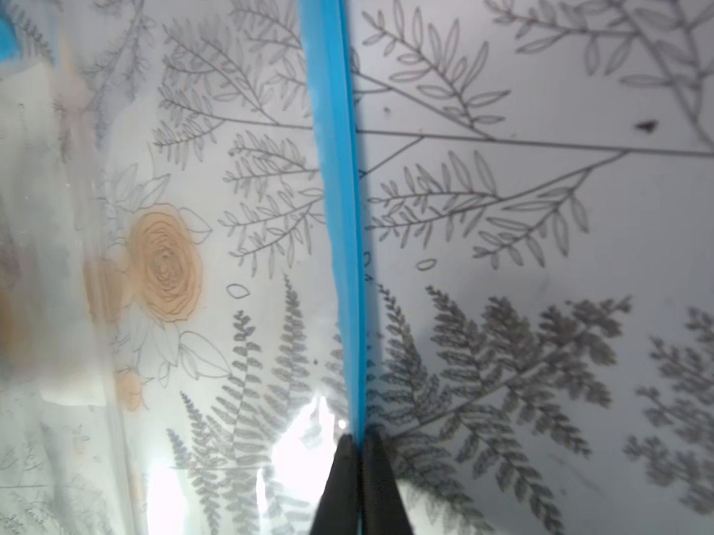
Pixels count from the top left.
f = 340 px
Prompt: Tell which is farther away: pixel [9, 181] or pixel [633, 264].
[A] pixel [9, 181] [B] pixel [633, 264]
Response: A

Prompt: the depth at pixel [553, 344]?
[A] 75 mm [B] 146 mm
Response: A

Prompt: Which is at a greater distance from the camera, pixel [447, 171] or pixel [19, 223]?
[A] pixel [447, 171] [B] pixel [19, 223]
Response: B

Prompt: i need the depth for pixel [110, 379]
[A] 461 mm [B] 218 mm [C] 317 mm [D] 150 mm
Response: D

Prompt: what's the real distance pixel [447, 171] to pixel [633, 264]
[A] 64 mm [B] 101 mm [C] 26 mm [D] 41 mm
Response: D

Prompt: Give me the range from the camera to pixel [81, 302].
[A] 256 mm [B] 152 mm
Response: B

